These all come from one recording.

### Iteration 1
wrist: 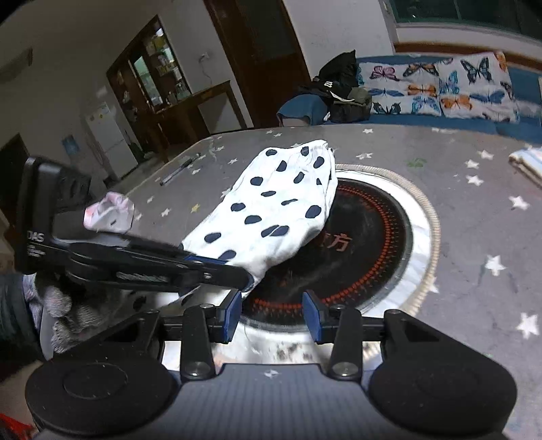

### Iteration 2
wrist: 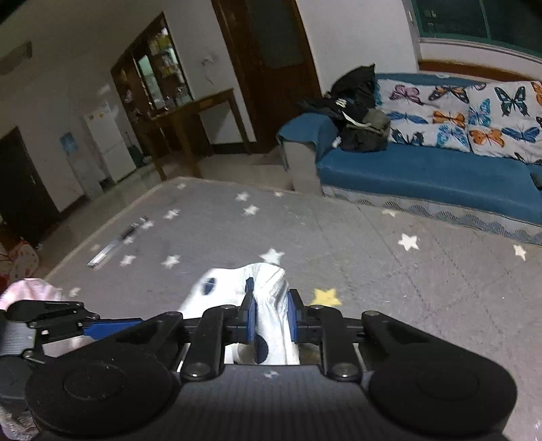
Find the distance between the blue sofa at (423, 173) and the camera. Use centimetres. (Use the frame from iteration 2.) 87.6 cm
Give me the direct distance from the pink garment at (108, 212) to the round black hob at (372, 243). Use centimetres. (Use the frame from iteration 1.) 45.7 cm
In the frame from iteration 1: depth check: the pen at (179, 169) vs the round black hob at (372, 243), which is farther the pen
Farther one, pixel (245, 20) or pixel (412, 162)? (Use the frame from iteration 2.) pixel (245, 20)
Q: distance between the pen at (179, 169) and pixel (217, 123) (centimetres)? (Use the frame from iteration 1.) 246.7 cm
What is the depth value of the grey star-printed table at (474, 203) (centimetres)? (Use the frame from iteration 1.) 19.6 cm
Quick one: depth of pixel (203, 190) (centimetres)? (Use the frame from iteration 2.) 43.8 cm
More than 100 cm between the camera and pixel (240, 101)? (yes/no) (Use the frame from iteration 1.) yes
